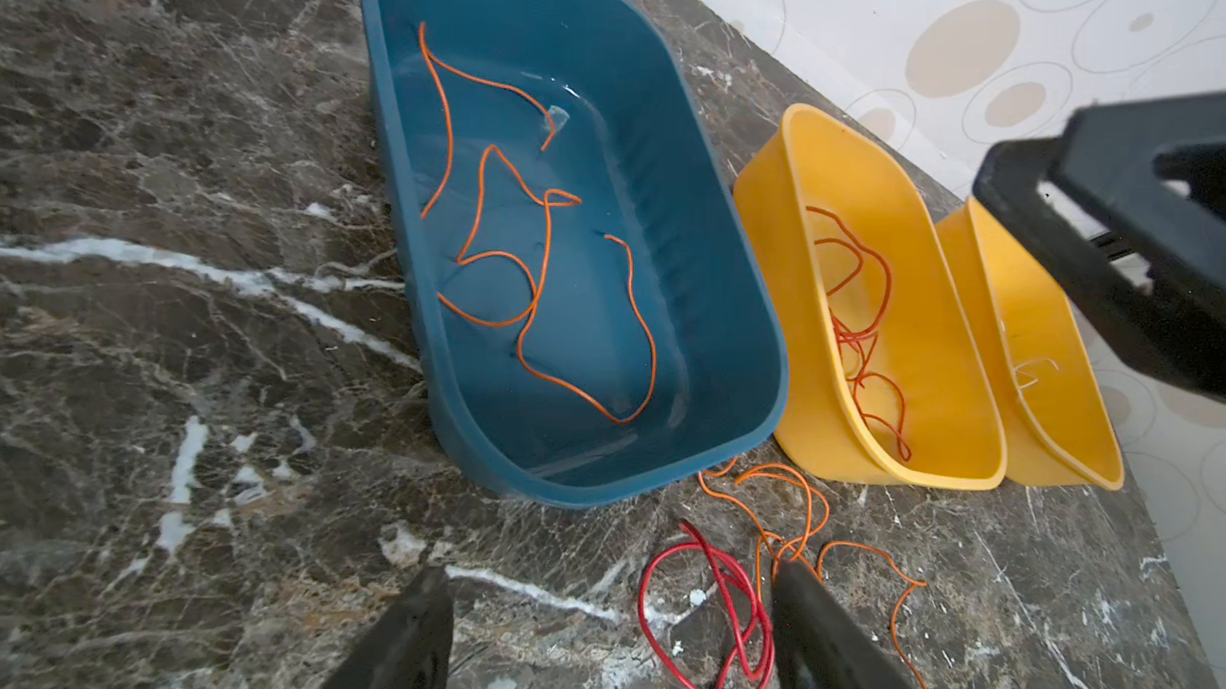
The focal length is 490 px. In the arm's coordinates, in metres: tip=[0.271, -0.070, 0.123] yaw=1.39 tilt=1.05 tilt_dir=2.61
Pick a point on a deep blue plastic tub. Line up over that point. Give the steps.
Deep blue plastic tub: pixel (532, 25)
Spot straight below the gripper: (448, 597)
Error right in the image: about -0.002 m
Error up in the image: about 0.263 m
Image right, in the arm's axes = (cos(yaw), sin(yaw)) = (cos(1.39), sin(1.39)) = (0.180, 0.984)
Image up, in the arm's axes = (-sin(yaw), cos(yaw)) = (-0.984, 0.180)
Move = error right * image right + error up * image up = -0.002 * (0.180, 0.984) + 0.263 * (-0.984, 0.180) = (-0.259, 0.045) m
Target = tip + move = (0.271, -0.070) + (-0.259, 0.045) = (0.012, -0.025) m
Length of the move = sqrt((-0.259)^2 + 0.045^2) = 0.263 m
Lined up already (within 0.02 m)? 0.263 >= 0.02, so no
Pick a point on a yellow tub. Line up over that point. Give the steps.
Yellow tub: pixel (817, 165)
Spot straight below the gripper: (448, 597)
Error right in the image: about 0.239 m
Error up in the image: about 0.282 m
Image right, in the arm's axes = (cos(yaw), sin(yaw)) = (cos(1.39), sin(1.39)) = (0.180, 0.984)
Image up, in the arm's axes = (-sin(yaw), cos(yaw)) = (-0.984, 0.180)
Move = error right * image right + error up * image up = 0.239 * (0.180, 0.984) + 0.282 * (-0.984, 0.180) = (-0.234, 0.286) m
Target = tip + move = (0.271, -0.070) + (-0.234, 0.286) = (0.037, 0.216) m
Length of the move = sqrt((-0.234)^2 + 0.286^2) = 0.370 m
Lined up already (within 0.02 m)? 0.370 >= 0.02, so no
